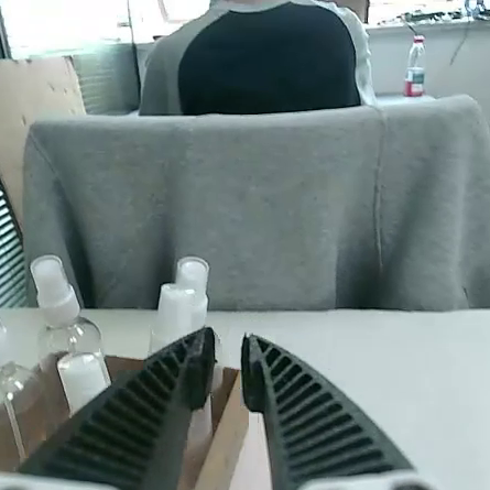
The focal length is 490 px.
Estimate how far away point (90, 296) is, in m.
0.554
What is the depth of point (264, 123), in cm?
45.5
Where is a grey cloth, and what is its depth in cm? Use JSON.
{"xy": [262, 198], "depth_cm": 47.4}
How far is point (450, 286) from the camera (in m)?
0.493
